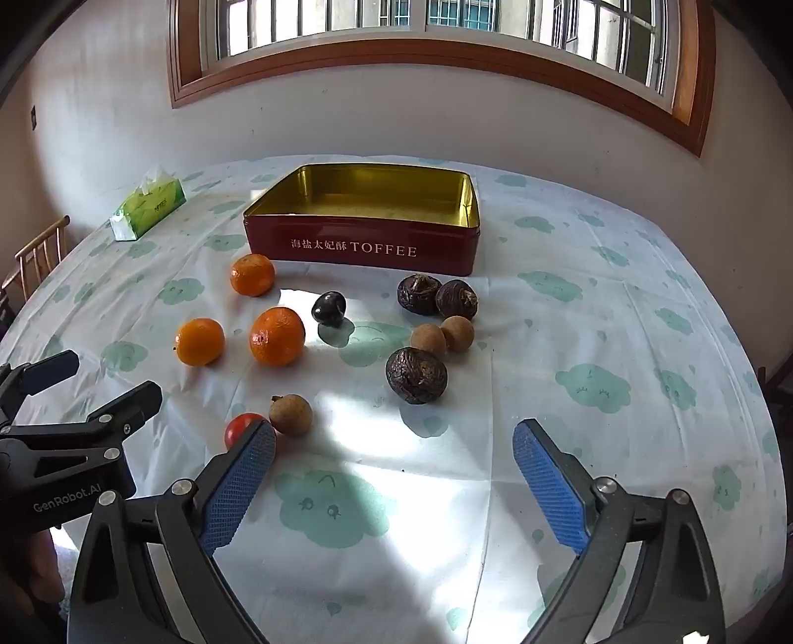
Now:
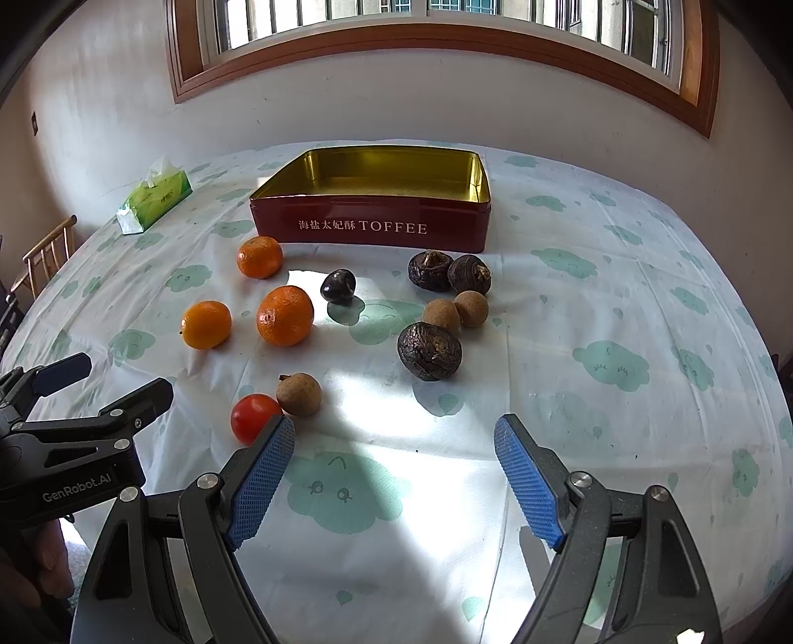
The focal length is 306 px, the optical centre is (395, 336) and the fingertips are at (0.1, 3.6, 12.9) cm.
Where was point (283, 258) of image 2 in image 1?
[275, 277]
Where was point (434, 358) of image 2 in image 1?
[420, 383]
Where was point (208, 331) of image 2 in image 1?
[201, 348]
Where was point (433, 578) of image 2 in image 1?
[418, 591]
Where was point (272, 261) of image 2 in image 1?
[264, 280]
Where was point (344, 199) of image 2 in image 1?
[336, 220]
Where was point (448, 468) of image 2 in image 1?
[433, 487]
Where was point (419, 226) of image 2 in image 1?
[409, 249]
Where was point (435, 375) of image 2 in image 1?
[421, 399]
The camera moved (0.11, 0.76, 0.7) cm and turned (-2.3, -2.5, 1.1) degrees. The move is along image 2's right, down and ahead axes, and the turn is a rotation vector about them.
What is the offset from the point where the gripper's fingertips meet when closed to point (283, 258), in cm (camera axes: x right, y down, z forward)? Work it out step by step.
In image 1: (275, 277)
Lens distortion: small
With the camera's turn undone = (275, 277) rotated by (2.3, 2.5, -1.1) degrees = (288, 267)
Disparity in y = 267 - 258 = 9 px, too small to triangulate
Depth ≈ 25.7 cm
Right of the camera ≈ -10.1 cm
Down from the camera ≈ -7.0 cm
Offset = (right, down, depth) - fingertips = (-10.1, -7.0, 25.7) - (0.1, 3.6, 12.9) = (-10.2, -10.6, 12.8) cm
Between the fingers? no
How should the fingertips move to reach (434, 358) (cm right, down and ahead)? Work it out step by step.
In image 1: (420, 383)
Lens distortion: small
With the camera's turn undone = (420, 383) rotated by (2.3, 2.5, -1.1) degrees = (434, 370)
Disparity in y = 370 - 358 = 12 px
Pixels from centre = 370 - 336 = 34 px
Depth = (focal length · move down - pixels from centre · move ahead) / disparity = (306 · 0.76 - 34 · 0.7) / 12 = (232.56 - 23.8) / 12 = 208.76 / 12 = 17.4 cm
Right of the camera = (x - centre x) · depth / focal length = (434 - 395) · 17.4 / 306 = 2.2 cm
Down from the camera = (y - centre y) · depth / focal length = (358 - 336) · 17.4 / 306 = 1.3 cm
Offset = (right, down, depth) - fingertips = (2.2, 1.3, 17.4) - (0.1, 3.6, 12.9) = (2.1, -2.3, 4.5) cm
Between the fingers? no
